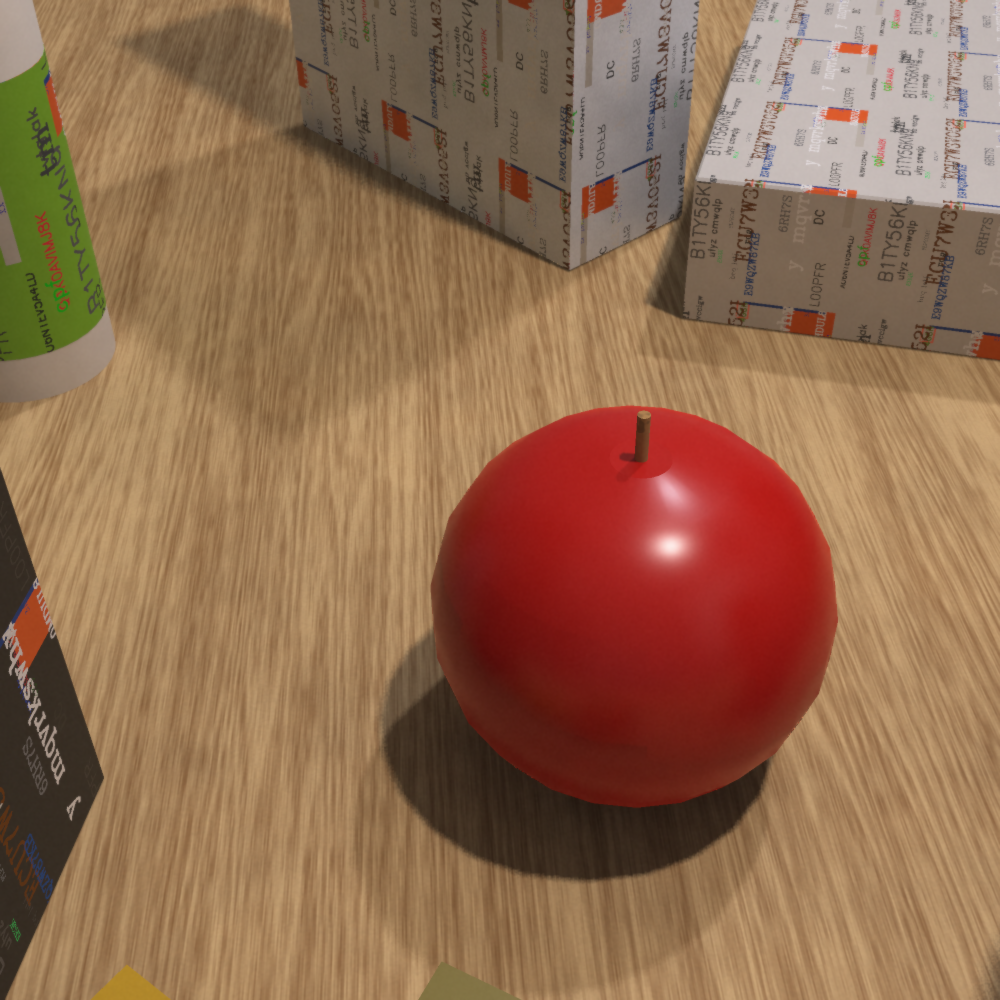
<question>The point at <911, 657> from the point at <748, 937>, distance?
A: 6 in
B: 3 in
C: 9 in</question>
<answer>B</answer>
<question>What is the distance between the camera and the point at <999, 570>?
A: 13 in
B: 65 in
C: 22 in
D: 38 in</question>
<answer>A</answer>
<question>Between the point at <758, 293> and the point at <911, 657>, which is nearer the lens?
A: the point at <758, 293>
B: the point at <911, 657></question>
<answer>B</answer>
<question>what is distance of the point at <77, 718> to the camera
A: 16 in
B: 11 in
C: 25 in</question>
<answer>B</answer>
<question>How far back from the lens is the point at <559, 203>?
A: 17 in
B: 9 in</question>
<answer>A</answer>
